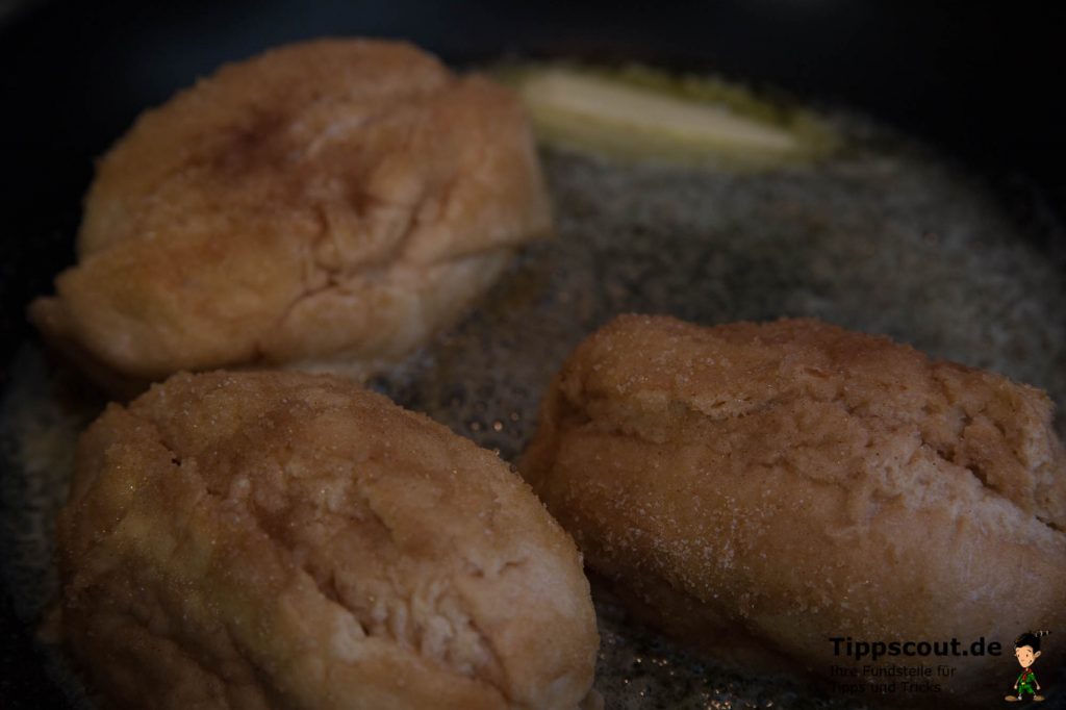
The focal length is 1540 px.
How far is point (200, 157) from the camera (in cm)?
29.5
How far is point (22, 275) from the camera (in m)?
0.311
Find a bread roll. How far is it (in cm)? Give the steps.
Position in the image: (313, 556)
Edges: (61, 513), (590, 607)
Span in pixels = sqrt((590 - 61)^2 + (607 - 513)^2) = 537 px
True span ≈ 7.9 cm
Distance = focal length * true span / span in pixels = 1540 * 7.9 / 537 = 22.7 cm
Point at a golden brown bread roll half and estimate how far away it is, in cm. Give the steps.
Position in the image: (296, 214)
Edges: (31, 308), (530, 137)
Span in pixels = sqrt((530 - 31)^2 + (308 - 137)^2) = 527 px
True span ≈ 10.0 cm
Distance = focal length * true span / span in pixels = 1540 * 10.0 / 527 = 29.2 cm
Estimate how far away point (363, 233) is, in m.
0.288
